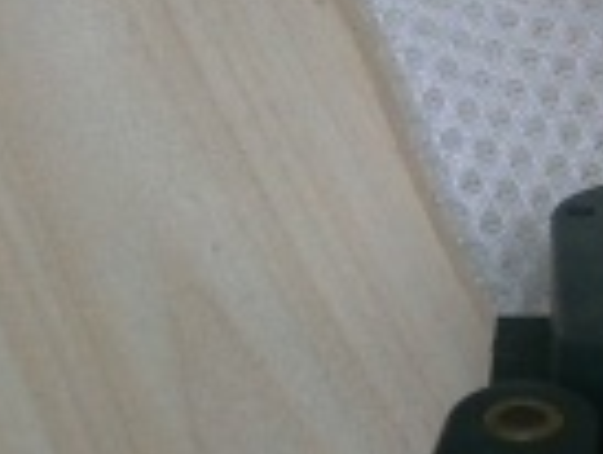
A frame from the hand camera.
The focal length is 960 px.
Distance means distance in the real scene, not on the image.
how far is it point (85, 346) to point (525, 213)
0.058 m.
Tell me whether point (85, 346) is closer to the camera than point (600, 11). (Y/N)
N.
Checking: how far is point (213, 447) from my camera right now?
0.121 m.
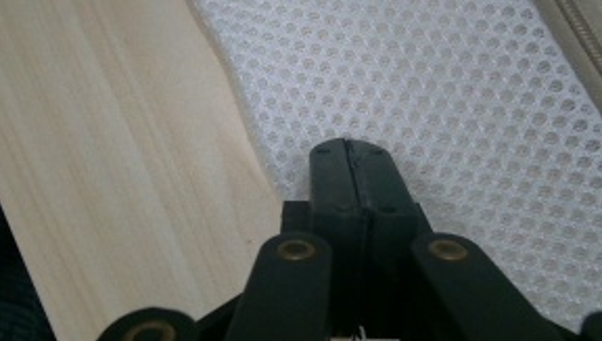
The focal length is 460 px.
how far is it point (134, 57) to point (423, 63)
0.077 m.
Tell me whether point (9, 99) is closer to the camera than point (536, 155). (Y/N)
N.
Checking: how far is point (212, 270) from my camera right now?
0.119 m.
